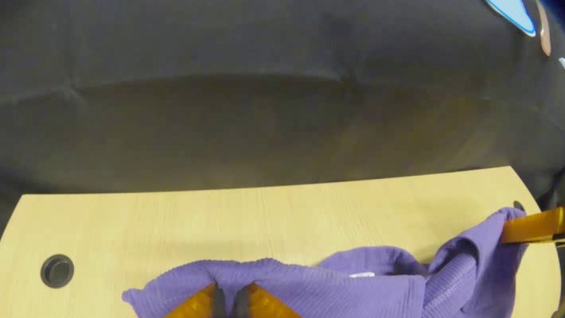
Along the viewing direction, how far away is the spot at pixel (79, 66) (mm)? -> 214 millimetres.
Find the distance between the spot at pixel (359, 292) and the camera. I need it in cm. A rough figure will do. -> 15 centimetres.
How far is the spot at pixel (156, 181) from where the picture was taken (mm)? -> 356 millimetres.
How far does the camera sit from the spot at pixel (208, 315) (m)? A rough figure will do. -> 0.09 metres.
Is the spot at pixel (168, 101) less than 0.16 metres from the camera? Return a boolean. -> False
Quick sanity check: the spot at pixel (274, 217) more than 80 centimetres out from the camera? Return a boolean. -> False
